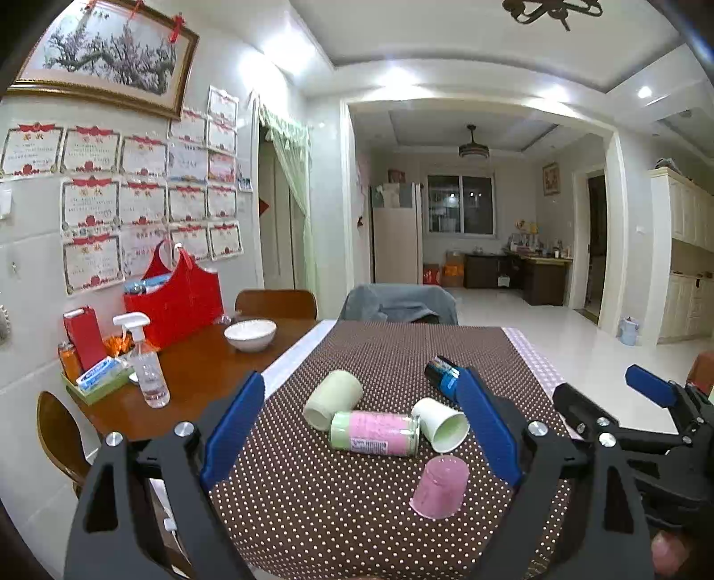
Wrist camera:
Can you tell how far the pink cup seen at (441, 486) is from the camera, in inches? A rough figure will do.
10
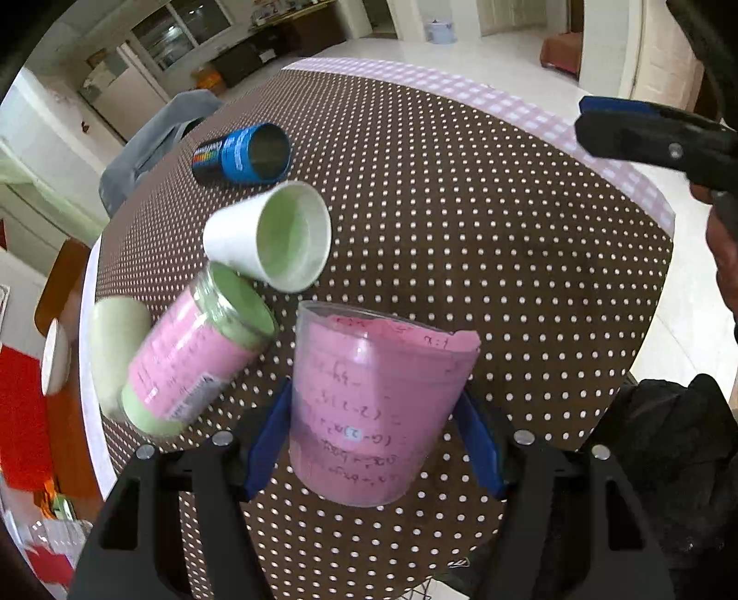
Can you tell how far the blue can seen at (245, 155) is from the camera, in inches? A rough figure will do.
9
